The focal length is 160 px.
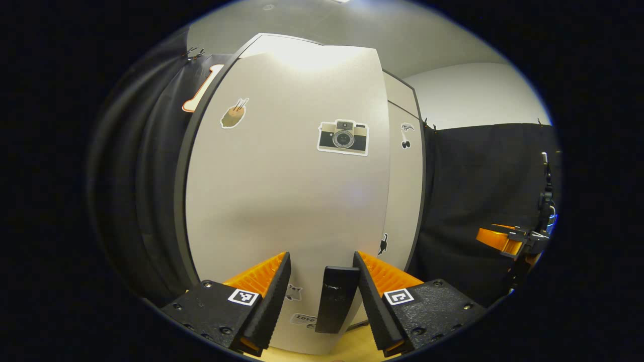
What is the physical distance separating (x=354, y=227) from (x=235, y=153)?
15.5 centimetres

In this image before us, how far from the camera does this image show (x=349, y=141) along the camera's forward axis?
0.545 feet

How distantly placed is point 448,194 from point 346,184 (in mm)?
666

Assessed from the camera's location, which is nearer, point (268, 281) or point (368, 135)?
point (268, 281)

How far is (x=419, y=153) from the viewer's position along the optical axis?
1.192 ft

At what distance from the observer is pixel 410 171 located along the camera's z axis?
34.0cm

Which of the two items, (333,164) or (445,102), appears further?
(445,102)

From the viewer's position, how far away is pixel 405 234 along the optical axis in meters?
0.33

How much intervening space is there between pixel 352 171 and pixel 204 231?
18.3 cm

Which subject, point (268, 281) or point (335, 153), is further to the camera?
point (335, 153)

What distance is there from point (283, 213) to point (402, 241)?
1.012 feet

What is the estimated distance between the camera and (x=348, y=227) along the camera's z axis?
0.521 ft

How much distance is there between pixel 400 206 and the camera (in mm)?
320

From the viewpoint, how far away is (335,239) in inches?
6.16

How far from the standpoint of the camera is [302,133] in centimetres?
16.2

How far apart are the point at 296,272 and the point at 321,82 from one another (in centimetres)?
26.2

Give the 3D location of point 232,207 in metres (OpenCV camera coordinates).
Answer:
(-0.093, 0.027, 0.148)

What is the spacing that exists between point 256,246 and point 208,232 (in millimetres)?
62

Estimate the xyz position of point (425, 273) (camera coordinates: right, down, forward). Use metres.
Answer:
(0.472, 0.463, 0.519)

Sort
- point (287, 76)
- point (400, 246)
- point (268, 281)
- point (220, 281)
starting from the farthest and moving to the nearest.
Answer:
1. point (400, 246)
2. point (287, 76)
3. point (220, 281)
4. point (268, 281)

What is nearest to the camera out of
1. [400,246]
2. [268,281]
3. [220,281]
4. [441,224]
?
[268,281]

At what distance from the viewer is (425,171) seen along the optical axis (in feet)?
1.21

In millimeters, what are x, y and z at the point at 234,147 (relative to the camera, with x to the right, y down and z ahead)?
(-96, -46, 153)
